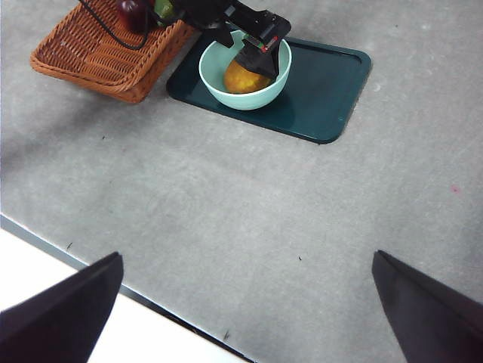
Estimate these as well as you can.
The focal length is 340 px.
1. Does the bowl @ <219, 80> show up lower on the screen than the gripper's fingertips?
no
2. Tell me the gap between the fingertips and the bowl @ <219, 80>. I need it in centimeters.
38.2
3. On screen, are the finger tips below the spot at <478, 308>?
no
